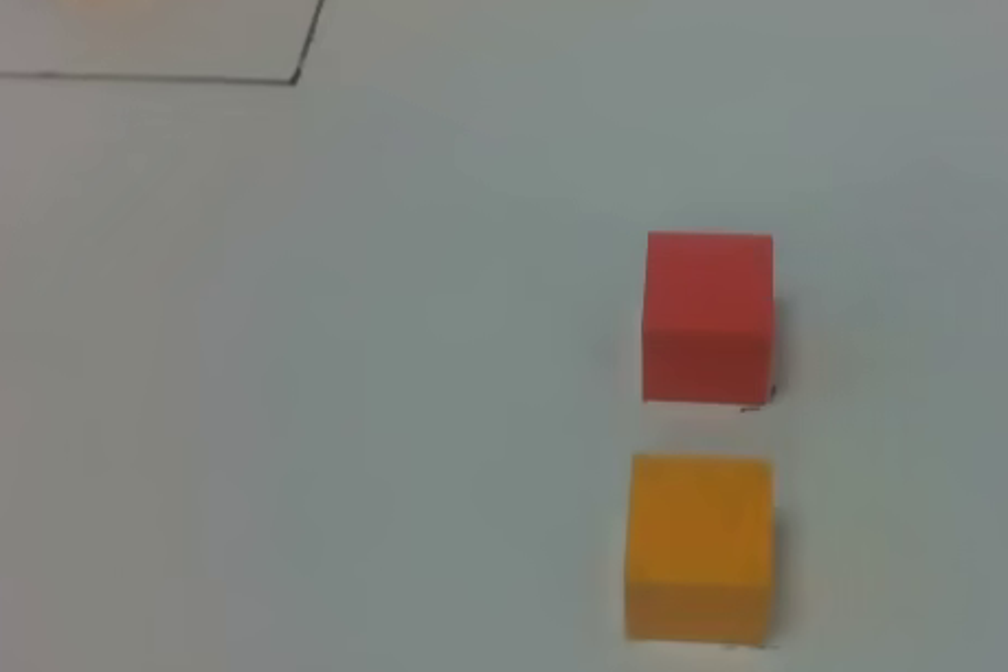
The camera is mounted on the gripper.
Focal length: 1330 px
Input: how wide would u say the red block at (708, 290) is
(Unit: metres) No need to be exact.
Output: About 0.04 m.
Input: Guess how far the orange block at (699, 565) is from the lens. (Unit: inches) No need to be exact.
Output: About 14 in.
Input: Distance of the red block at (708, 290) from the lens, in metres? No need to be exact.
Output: About 0.42 m.
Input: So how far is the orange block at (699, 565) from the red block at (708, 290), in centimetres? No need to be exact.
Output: About 10 cm.
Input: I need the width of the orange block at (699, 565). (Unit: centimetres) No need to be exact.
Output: About 4 cm.
